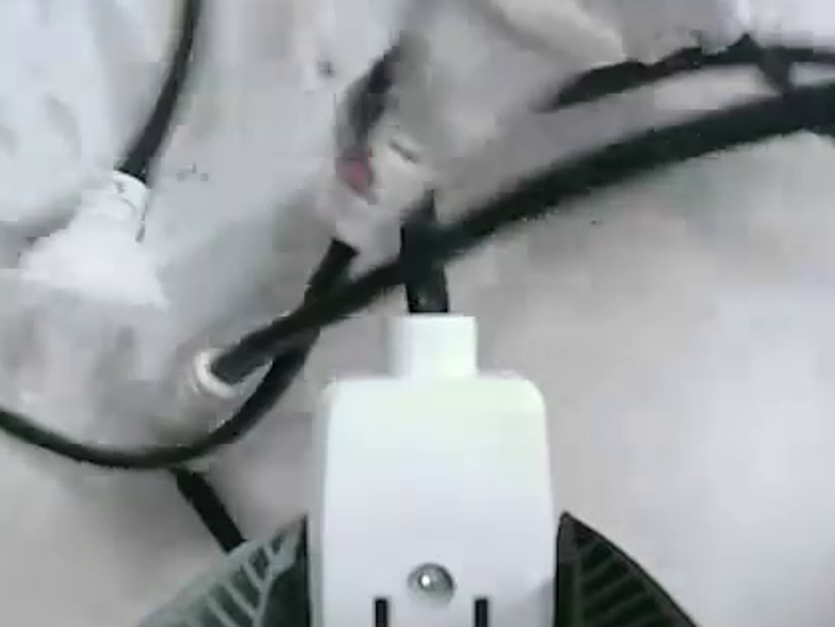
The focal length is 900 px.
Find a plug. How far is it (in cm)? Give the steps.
Location: (432, 508)
Endpoints: (311, 543), (553, 546)
Size in pixels = √((553 - 311)² + (546 - 543)²) = 242 px
Physical size ≈ 3.0 cm
Distance = focal length · physical size / size in pixels = 900 · 3.0 / 242 = 11.2 cm
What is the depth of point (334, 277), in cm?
19.6
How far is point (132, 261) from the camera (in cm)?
19.7
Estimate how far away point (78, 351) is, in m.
0.204
